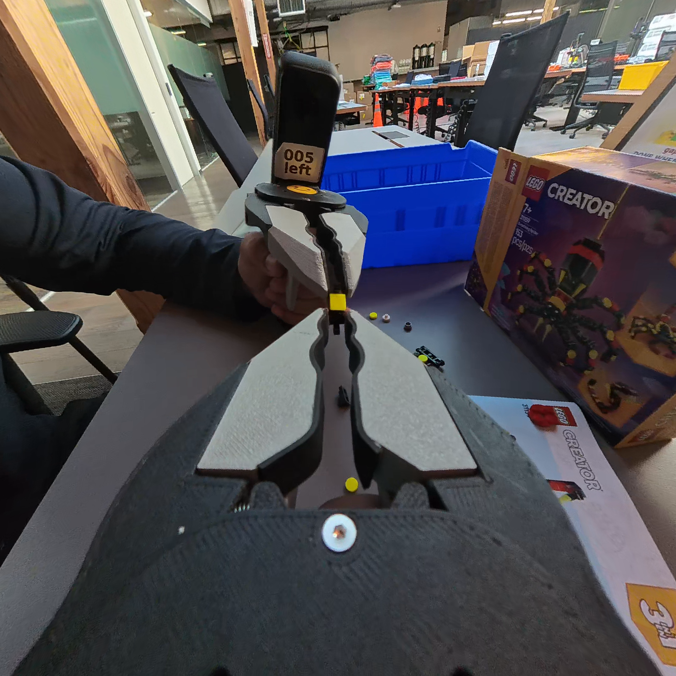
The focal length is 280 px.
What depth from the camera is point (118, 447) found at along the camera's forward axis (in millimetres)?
219

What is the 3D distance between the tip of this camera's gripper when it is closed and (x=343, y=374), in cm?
11.0

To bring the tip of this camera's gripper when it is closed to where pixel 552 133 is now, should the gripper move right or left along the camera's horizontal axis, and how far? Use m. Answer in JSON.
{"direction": "right", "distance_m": 2.973}

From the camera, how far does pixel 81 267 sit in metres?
0.318

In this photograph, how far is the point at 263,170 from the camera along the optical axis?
971mm

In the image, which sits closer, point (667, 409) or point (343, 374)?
point (667, 409)

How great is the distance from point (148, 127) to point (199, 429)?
205.80 inches

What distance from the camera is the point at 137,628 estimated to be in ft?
0.130

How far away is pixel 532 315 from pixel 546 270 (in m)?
0.038

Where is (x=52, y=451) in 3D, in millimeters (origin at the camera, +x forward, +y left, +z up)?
(342, 344, -137)

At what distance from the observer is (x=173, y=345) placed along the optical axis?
1.007 feet

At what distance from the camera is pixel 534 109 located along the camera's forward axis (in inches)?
163.83

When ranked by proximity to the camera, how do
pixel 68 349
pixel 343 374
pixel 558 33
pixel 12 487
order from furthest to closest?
pixel 68 349 → pixel 558 33 → pixel 12 487 → pixel 343 374

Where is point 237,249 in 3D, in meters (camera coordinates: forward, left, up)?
(0.313, 0.111, 0.098)

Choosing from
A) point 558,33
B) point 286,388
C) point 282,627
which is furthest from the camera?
point 558,33

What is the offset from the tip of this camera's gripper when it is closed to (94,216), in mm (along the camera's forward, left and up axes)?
(167, 274, 123)

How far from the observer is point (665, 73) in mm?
219

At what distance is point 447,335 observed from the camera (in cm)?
27.8

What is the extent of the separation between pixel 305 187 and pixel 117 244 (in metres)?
0.241

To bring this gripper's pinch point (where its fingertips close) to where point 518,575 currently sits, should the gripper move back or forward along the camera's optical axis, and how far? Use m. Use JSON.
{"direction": "back", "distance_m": 0.108}

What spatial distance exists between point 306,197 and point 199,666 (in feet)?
0.797

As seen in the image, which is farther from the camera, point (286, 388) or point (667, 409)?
point (667, 409)

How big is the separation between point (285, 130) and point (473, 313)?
23.9cm

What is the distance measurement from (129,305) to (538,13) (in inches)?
309.65

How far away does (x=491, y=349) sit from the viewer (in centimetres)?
25.8

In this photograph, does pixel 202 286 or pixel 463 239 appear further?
pixel 463 239

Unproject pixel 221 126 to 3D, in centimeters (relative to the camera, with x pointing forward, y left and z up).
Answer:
(97.1, 39.9, 72.5)
